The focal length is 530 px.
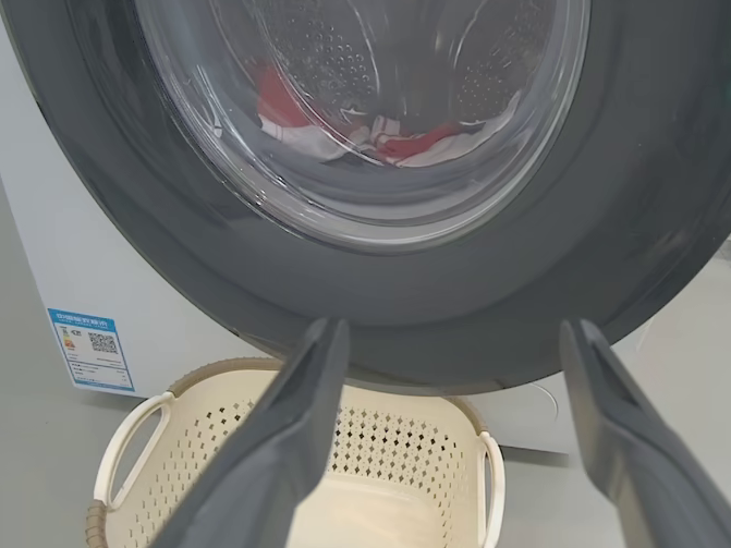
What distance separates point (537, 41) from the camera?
382 mm

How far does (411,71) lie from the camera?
0.467 meters

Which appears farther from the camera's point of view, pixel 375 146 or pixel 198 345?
pixel 198 345

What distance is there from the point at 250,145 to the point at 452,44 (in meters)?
0.188

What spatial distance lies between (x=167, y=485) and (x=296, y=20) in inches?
16.37

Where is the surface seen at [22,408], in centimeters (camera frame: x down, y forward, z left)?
(15.5, 67.7, 39.0)

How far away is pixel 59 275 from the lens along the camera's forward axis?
56.5 centimetres

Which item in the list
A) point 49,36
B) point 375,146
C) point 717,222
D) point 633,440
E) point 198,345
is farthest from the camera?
point 198,345

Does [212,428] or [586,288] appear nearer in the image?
[586,288]

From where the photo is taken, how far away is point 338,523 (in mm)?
567

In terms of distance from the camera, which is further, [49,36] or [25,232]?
[25,232]

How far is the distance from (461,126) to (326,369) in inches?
16.09

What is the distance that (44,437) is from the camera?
0.645m

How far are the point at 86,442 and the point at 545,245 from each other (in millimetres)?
571

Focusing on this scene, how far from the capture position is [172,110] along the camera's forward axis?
440mm

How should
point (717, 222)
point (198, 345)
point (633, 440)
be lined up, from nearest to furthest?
point (633, 440), point (717, 222), point (198, 345)

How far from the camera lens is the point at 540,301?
30.3 centimetres

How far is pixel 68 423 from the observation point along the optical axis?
664mm

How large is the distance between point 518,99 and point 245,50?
9.20 inches

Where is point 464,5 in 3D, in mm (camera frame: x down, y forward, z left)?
(-209, 411, -76)

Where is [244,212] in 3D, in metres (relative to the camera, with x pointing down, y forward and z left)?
(-0.047, 0.448, 0.094)

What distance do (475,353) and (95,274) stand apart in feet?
1.293

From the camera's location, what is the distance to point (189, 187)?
453 mm
